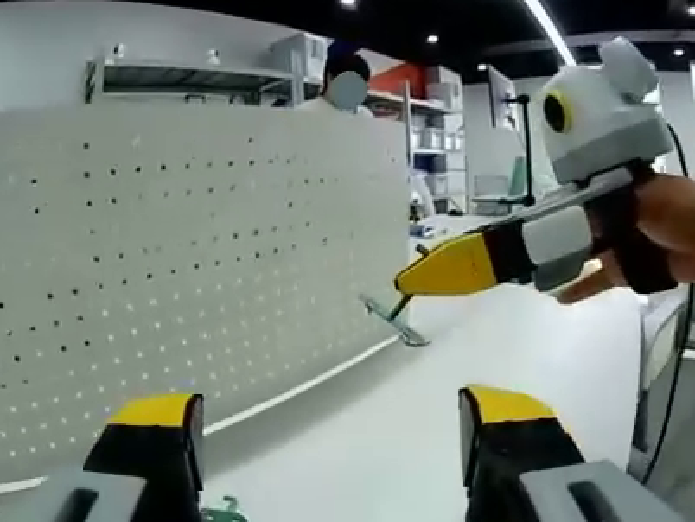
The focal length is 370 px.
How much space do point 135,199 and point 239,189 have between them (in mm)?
115

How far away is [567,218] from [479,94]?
19.055 ft

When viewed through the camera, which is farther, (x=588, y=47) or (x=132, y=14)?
(x=588, y=47)

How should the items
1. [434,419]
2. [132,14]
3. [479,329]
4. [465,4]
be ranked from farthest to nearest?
[465,4], [132,14], [479,329], [434,419]

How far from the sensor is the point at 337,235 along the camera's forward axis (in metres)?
0.494

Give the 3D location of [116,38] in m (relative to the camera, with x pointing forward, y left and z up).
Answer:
(1.969, 1.741, 1.639)

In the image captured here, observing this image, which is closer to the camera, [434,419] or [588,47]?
[434,419]

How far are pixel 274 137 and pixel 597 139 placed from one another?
33.6 cm

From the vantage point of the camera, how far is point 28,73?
152.9 cm

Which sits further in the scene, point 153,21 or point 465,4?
point 465,4

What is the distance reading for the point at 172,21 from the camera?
2.267m

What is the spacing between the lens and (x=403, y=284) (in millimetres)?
179

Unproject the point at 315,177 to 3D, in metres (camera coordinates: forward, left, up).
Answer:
(0.449, 0.040, 0.105)

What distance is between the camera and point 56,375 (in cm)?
25.2

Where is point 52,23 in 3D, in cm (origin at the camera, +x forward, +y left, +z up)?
(154.9, 212.7, 165.5)

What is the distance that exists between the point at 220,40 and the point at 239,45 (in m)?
0.200

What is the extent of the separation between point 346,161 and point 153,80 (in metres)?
2.341

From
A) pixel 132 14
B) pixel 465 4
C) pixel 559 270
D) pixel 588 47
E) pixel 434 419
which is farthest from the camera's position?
pixel 588 47

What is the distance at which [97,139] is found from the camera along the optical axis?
0.256 m

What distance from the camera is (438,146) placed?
415.9cm

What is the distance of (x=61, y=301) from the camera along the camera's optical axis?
25.4 centimetres

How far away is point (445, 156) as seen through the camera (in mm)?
4402

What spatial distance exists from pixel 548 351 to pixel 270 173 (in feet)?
1.665
